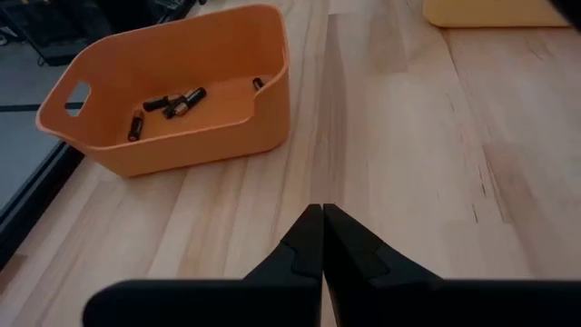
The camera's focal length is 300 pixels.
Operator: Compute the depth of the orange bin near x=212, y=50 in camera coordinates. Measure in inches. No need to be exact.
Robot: 13 inches
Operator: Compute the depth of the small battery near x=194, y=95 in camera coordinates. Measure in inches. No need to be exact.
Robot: 13 inches
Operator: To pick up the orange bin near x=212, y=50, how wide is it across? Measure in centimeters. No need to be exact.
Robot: 20 centimeters
